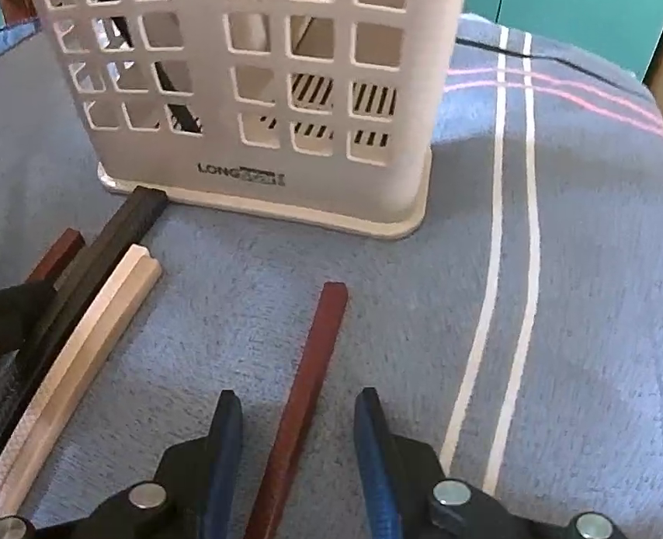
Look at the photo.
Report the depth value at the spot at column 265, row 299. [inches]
Estimated at 5.7 inches.
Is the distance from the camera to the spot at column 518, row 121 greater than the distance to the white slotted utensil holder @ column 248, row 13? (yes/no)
Yes
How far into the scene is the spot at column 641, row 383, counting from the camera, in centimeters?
The camera is 12.1 centimeters from the spot at column 641, row 383.
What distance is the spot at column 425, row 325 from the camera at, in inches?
It's 5.5 inches away.
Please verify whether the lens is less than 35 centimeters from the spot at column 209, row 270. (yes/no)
Yes
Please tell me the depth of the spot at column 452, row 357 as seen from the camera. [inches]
The depth is 5.2 inches.
